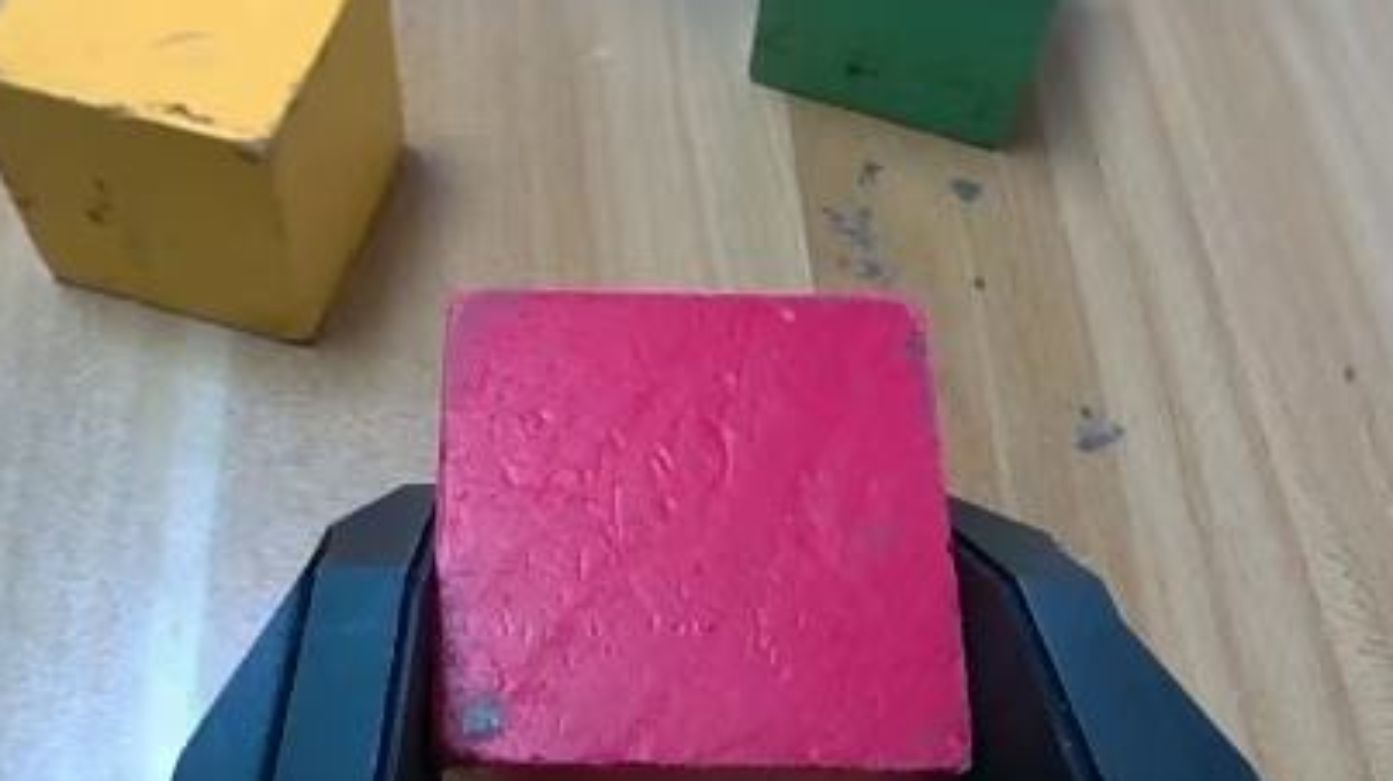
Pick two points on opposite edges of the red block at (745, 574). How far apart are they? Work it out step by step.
Actual size ≈ 4.2 cm
Opposite edges: (440, 570), (951, 578)
Size in pixels = sqrt((951 - 440)^2 + (578 - 570)^2) = 511 px
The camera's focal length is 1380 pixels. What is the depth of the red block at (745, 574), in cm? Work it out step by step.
Depth = focal length * actual size / size in pixels = 1380 * 4.2 / 511 = 11.3 cm
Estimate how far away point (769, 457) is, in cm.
11.7
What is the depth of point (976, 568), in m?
0.112
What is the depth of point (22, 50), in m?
0.167
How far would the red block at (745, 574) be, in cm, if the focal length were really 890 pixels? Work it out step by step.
Depth = focal length * actual size / size in pixels = 890 * 4.2 / 511 = 7.3 cm
